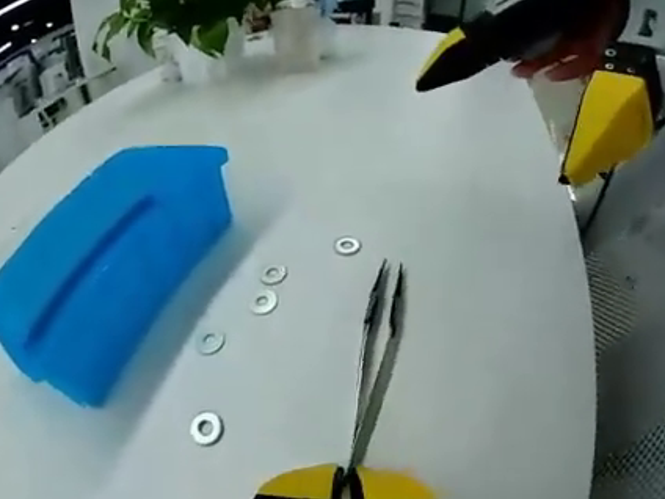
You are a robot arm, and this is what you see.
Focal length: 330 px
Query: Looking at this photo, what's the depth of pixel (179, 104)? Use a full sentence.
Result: Relative to the camera, pixel (179, 104) sits at a depth of 18.9 in.
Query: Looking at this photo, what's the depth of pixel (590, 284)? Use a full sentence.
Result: The distance between the lens and pixel (590, 284) is 7.3 in.
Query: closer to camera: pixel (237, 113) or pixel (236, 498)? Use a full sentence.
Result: Between pixel (237, 113) and pixel (236, 498), the lens is nearest to pixel (236, 498).
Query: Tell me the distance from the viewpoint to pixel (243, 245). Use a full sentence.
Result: Seen from the camera, pixel (243, 245) lies at a depth of 8.2 in.
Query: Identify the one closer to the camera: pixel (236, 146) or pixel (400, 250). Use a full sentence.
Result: Checking pixel (236, 146) against pixel (400, 250), the one with less depth is pixel (400, 250).
